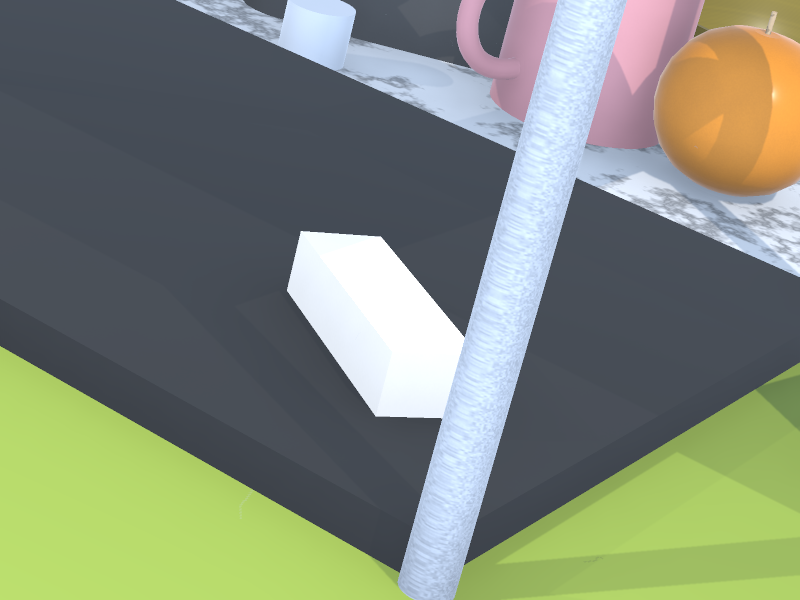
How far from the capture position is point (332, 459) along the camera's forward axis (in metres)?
0.590

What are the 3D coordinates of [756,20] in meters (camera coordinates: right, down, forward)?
(0.189, -0.148, 1.101)

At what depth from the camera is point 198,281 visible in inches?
26.77

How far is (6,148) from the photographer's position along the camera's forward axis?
2.448 ft

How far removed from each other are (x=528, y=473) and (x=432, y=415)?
3.7cm

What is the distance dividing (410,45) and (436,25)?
1.6cm

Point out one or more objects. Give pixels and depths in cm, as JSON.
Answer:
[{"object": "cap", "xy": [318, 30], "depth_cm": 94.9}]

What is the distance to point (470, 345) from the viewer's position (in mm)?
534

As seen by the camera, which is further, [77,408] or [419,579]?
[77,408]

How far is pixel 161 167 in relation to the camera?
765 mm

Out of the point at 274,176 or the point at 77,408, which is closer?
the point at 77,408

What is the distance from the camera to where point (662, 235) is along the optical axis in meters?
0.827

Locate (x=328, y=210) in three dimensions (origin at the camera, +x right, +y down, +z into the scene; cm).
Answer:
(-2.6, -3.3, 76.5)

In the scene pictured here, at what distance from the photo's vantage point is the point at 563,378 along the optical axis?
2.226ft

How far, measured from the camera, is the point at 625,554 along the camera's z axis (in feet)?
2.006

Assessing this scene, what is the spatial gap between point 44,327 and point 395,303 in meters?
0.108

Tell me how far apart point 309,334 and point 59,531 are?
0.454 feet

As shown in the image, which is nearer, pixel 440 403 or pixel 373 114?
pixel 440 403
